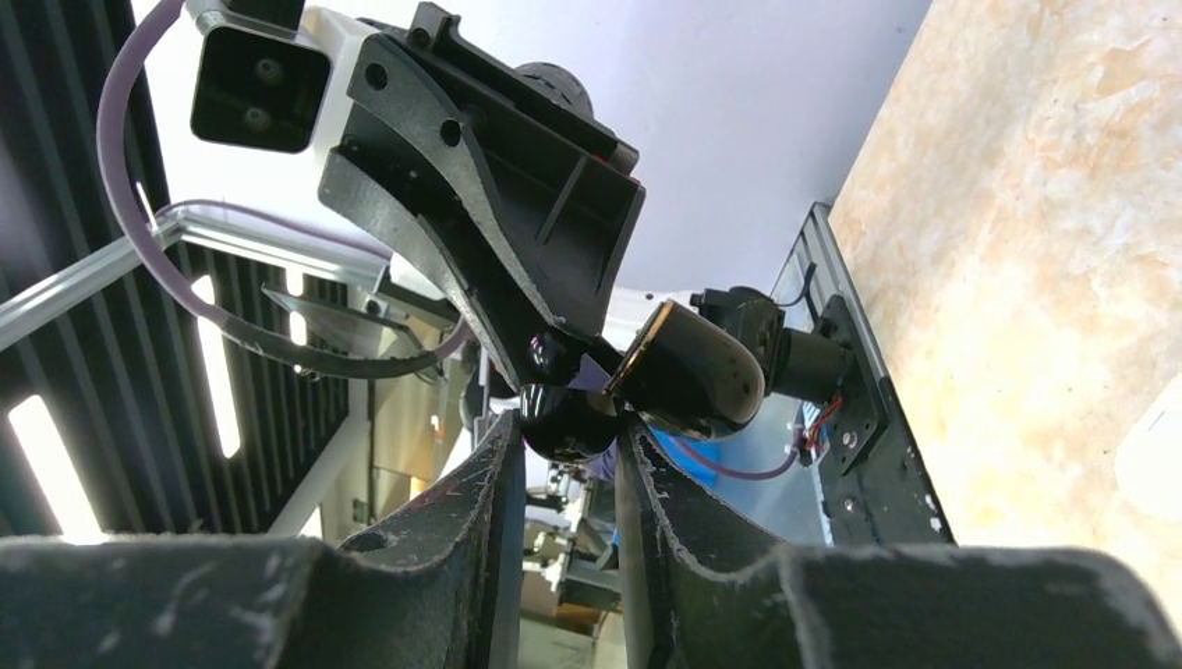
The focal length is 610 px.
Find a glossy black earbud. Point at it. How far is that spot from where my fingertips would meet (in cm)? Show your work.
Where the fingertips would meet: at (575, 422), depth ≈ 14.9 cm
Glossy black earbud: at (568, 417), depth ≈ 12.7 cm
Ahead = object depth − fingertip depth = 12.7 − 14.9 = -2.2 cm
Right of the fingertips ≈ -0.1 cm
Down from the fingertips ≈ -0.4 cm
Total distance = √(ahead² + right² + down²) = √((-2.2)² + (-0.1)² + (-0.4)²) = 2.2 cm
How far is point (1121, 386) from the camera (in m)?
0.28
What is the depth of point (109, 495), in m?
2.61
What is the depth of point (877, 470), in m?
0.46
